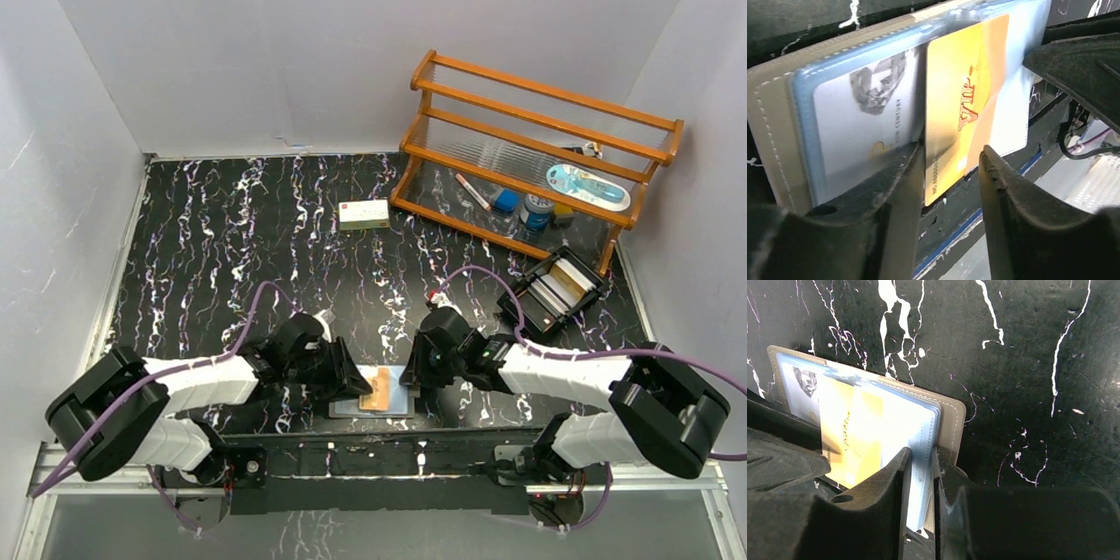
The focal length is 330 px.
Fingertips: closer than 44 mm to the tan card seen at (964,99)?
=> yes
how far sideways is the card holder seen at (762,107) from the tool tip
(in millimetres)
=> left by 51 mm
Find the depth of the card holder seen at (762,107). (in millimetres)
=> approx. 89 mm
